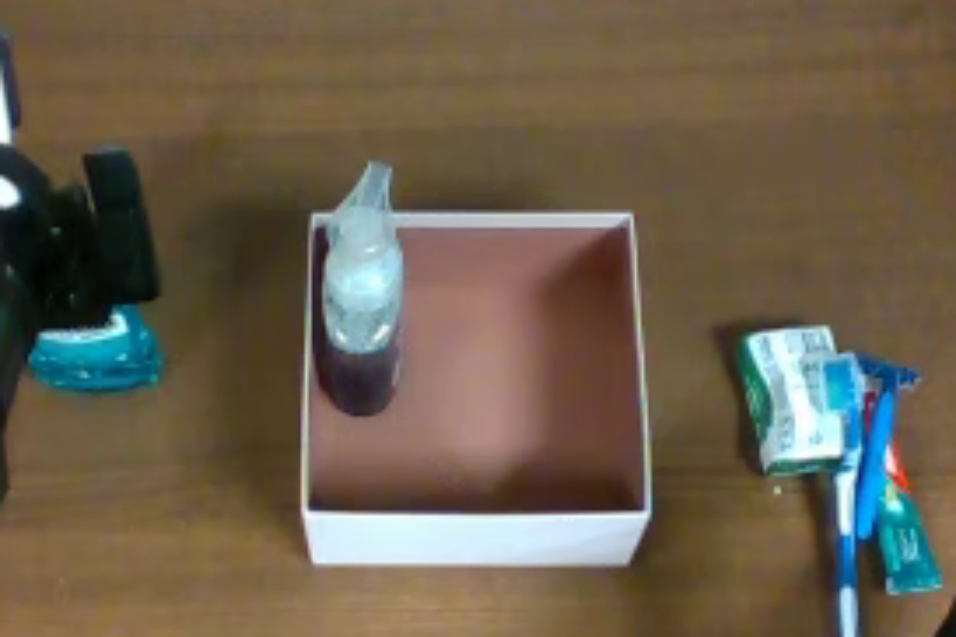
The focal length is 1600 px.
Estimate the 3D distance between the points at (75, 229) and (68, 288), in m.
0.03
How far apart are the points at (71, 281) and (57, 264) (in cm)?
1.0
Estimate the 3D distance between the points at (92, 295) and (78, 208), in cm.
4.1
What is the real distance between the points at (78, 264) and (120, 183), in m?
0.04
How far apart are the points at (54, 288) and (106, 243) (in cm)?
3.1
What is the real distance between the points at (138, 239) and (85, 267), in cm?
2.9
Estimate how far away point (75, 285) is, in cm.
67.6
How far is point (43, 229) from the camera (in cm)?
66.1
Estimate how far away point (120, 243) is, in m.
0.69
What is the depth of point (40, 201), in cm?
65.4
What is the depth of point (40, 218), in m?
0.66
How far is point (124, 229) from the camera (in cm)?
68.5
